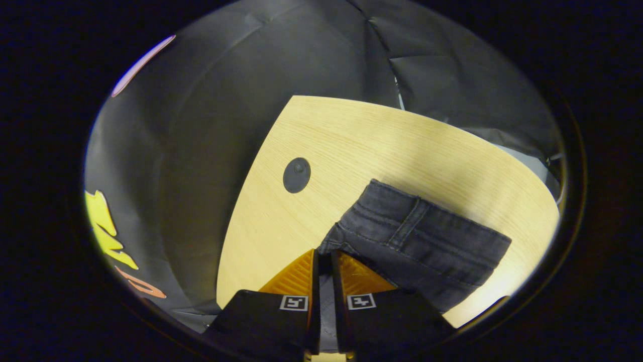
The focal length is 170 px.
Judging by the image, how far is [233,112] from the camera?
25.4 centimetres

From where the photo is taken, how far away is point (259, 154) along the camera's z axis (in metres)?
0.33

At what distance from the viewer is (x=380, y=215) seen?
0.440 ft

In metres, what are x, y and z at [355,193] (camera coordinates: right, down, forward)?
(0.037, 0.010, 0.177)

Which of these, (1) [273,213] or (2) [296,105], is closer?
(1) [273,213]

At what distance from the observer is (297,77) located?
0.928ft

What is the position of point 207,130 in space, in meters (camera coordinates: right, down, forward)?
(-0.223, -0.121, 0.234)

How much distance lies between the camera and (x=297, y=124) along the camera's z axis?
272 millimetres

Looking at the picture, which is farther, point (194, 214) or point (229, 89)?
point (194, 214)

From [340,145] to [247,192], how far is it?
0.771 feet

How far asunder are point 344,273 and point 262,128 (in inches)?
13.64

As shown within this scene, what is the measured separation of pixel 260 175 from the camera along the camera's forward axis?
1.006 feet

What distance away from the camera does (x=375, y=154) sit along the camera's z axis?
171 mm

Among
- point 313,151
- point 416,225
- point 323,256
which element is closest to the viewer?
point 416,225

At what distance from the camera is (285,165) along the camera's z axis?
0.867 feet

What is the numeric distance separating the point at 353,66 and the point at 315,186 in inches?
15.36

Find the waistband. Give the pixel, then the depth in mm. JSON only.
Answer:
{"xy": [427, 233], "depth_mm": 107}

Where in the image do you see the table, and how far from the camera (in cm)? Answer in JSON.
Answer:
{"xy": [377, 141], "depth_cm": 17.2}

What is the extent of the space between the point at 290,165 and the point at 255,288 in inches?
11.86
